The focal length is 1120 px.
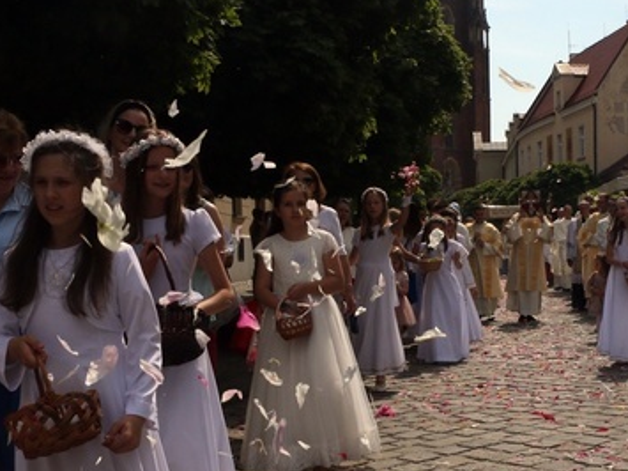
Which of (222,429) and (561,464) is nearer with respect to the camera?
(222,429)

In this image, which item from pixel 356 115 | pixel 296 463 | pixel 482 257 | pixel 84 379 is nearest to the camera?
pixel 84 379

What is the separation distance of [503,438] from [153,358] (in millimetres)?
5115

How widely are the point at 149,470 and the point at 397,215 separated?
404 inches

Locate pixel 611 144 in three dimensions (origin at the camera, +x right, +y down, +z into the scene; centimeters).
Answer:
(1862, -575, 6965)

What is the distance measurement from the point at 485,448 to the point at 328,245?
1898 millimetres

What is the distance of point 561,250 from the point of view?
27.3 meters

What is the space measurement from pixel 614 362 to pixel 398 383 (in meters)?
2.73

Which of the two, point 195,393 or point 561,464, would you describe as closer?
point 195,393

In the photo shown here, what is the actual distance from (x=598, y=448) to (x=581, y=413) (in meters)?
1.62

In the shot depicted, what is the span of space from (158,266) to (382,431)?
14.1ft

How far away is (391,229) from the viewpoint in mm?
12732

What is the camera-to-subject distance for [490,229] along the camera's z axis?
2196 centimetres

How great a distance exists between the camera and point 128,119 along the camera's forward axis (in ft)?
18.3

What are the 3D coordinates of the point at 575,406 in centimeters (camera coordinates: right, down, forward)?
(232, 151, 977)

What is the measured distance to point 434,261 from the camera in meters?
14.2

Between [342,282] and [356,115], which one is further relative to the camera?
[356,115]

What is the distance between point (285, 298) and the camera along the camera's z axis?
7.37 m

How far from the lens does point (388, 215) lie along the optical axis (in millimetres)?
12465

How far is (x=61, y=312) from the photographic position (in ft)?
12.5

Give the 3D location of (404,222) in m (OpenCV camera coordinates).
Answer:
(1.11, -0.16, 13.78)

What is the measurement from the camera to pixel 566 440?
26.7 ft

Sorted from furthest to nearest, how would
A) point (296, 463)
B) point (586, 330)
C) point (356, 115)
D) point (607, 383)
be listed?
point (586, 330) > point (356, 115) > point (607, 383) > point (296, 463)
